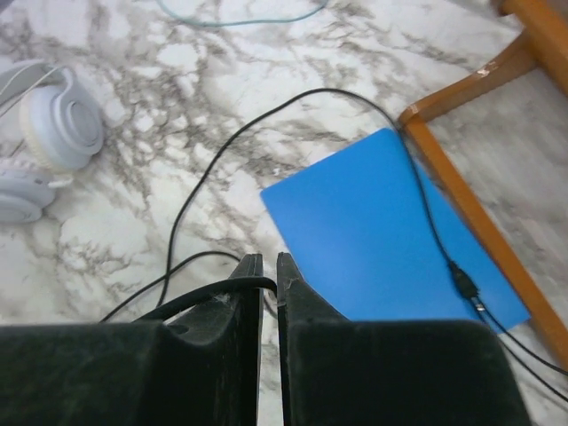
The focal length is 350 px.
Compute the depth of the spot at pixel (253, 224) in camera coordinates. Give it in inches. around 14.5 in
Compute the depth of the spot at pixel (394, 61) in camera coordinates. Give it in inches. around 16.1 in
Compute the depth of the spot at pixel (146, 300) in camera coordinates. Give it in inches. around 14.0 in
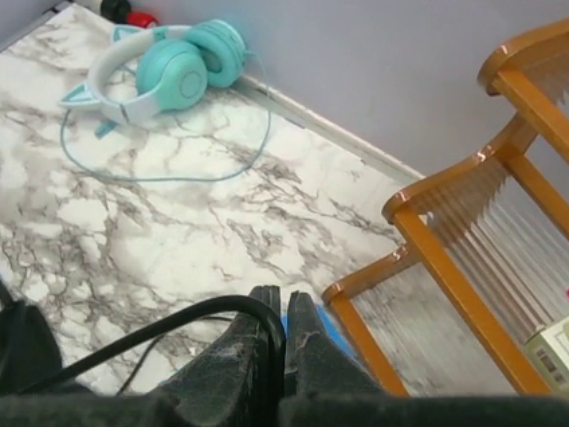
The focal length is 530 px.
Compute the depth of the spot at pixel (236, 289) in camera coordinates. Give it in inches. around 21.9 in
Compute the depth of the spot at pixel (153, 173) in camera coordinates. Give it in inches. around 24.7 in
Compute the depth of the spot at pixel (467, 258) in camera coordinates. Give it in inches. around 18.8 in
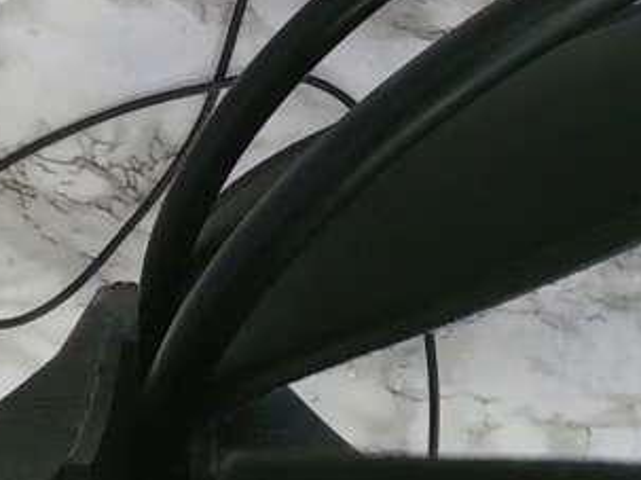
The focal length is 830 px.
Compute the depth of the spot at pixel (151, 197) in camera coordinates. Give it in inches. around 12.5 in
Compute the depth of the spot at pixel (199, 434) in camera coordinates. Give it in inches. around 3.4 in
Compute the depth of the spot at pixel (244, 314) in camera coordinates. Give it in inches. around 3.5 in
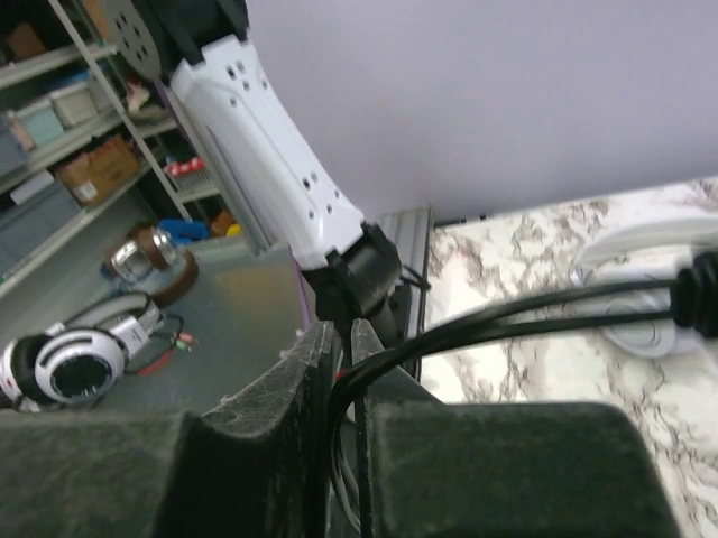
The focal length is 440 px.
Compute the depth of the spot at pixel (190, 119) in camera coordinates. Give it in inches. around 25.1 in
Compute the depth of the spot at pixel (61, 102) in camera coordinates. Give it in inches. around 84.8 in
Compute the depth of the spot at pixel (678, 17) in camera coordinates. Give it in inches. around 19.5 in
